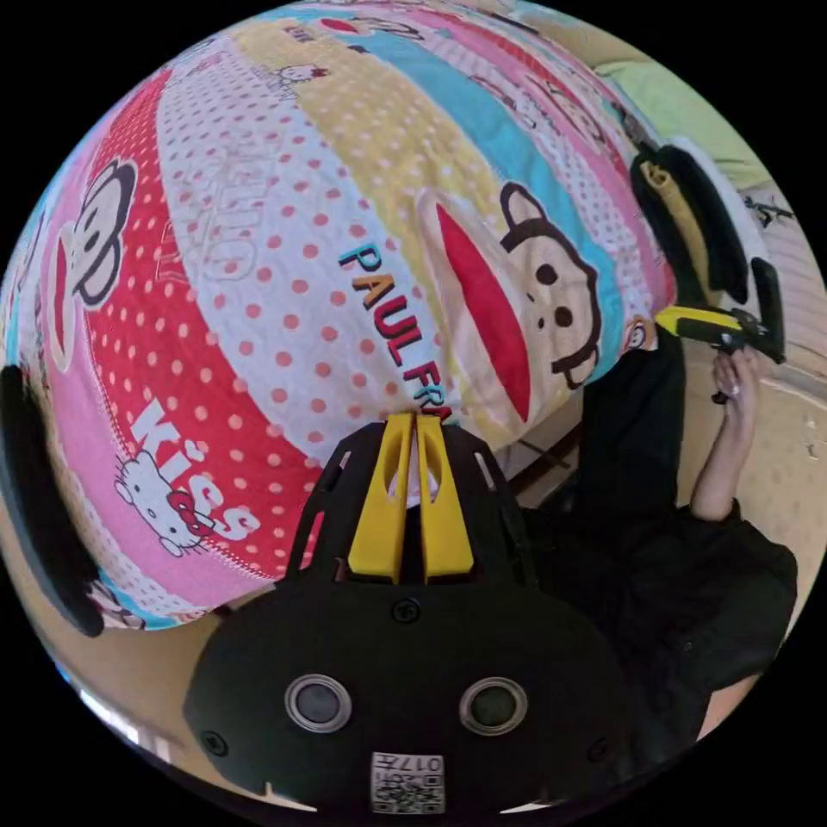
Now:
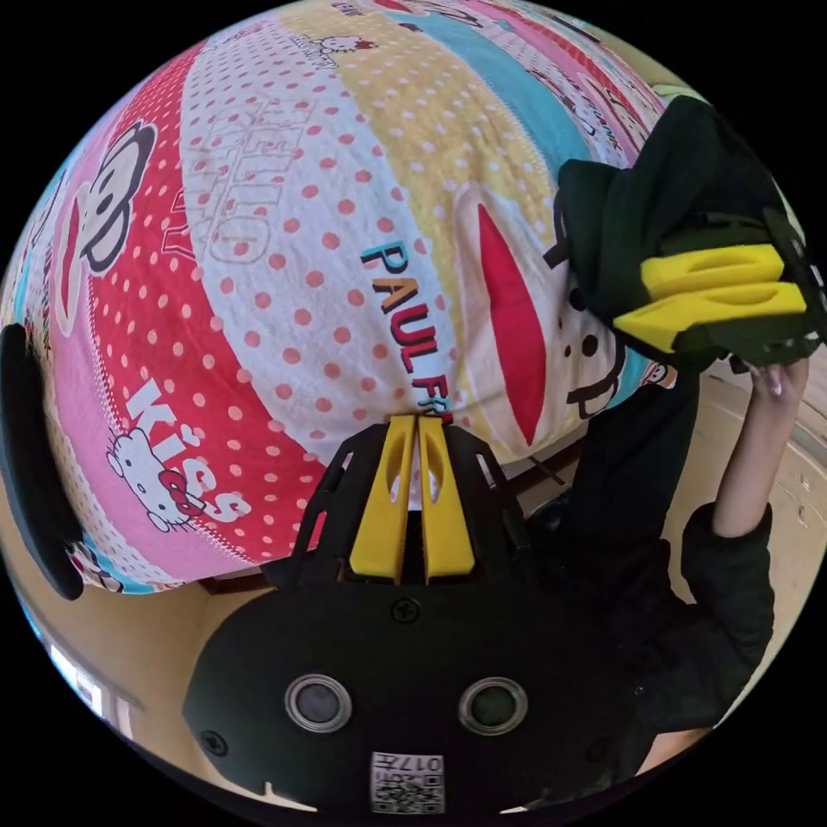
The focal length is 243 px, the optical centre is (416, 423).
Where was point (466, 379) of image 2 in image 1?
[455, 363]
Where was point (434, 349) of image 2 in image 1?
[419, 337]
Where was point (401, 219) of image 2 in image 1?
[371, 224]
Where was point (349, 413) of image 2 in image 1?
[344, 411]
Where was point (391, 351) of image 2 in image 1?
[378, 345]
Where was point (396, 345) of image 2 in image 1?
[382, 339]
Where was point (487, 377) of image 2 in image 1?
[473, 358]
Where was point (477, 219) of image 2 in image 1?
[437, 217]
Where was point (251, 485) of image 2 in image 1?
[257, 497]
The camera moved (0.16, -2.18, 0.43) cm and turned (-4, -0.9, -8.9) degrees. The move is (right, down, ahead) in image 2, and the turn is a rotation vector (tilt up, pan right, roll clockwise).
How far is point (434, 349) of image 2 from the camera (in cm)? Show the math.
In image 1: (419, 337)
Lens distortion: small
With the camera's turn undone = (419, 337) rotated by (4, 0.9, 8.9) degrees = (438, 319)
Shift in y = 319 - 349 = -30 px
Pixels from centre = 319 - 423 = -104 px
Depth = (focal length * move down - pixels from centre * move ahead) / shift = (243 * (-2.18) - (-104) * 0.43) / (-30) = (-529.74 - (-44.72)) / (-30) = -485.02 / (-30) = 16.2 cm
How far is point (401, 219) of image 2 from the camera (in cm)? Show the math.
In image 1: (371, 224)
Lens distortion: too large to triangulate
Depth ≈ 11.6 cm
